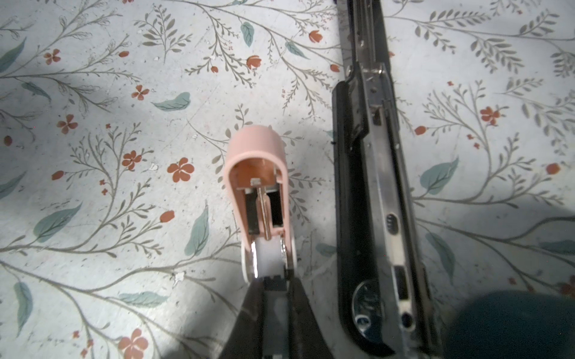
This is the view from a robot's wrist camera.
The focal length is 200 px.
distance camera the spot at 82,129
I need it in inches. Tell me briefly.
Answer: 5.7 inches or so.
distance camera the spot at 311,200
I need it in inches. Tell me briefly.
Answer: 5.1 inches or so.
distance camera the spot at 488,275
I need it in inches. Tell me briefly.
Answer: 4.6 inches or so.
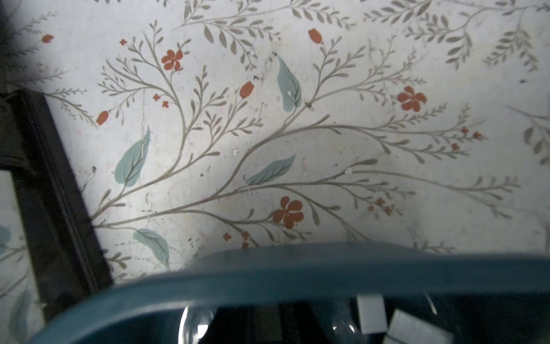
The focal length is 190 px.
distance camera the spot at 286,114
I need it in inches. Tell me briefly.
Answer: 4.3 inches or so.
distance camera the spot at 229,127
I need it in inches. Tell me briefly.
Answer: 4.3 inches or so.
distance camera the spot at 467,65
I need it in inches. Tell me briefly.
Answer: 4.3 inches or so.
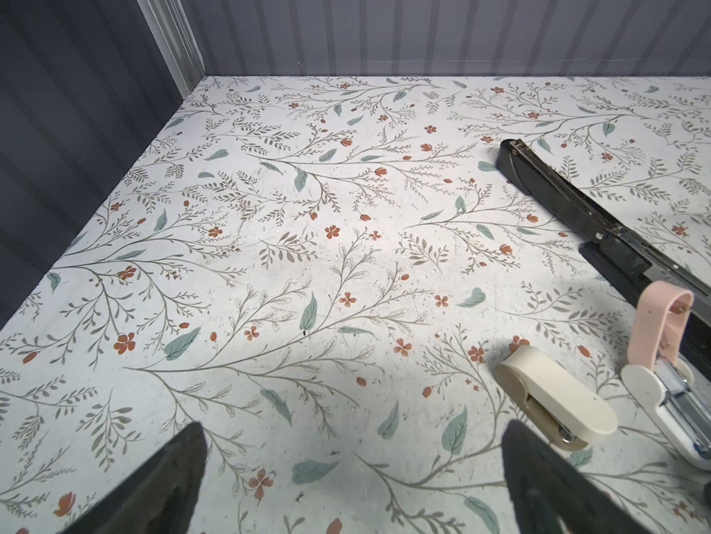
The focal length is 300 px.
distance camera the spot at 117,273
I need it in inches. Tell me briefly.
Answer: 11.8 inches or so.
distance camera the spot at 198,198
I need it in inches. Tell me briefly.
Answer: 14.1 inches or so.
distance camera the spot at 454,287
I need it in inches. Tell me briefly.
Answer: 10.8 inches or so.
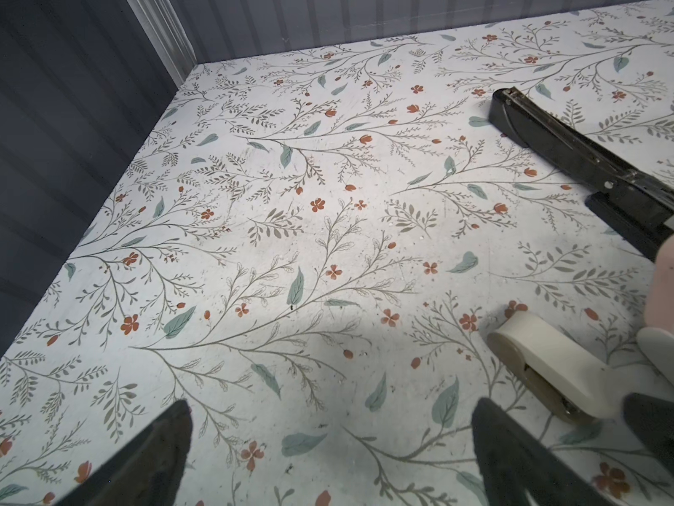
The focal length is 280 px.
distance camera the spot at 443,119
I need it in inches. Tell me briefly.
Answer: 13.3 inches or so.
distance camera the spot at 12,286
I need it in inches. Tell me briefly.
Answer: 12.2 inches or so.
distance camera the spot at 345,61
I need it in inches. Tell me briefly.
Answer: 17.4 inches or so.
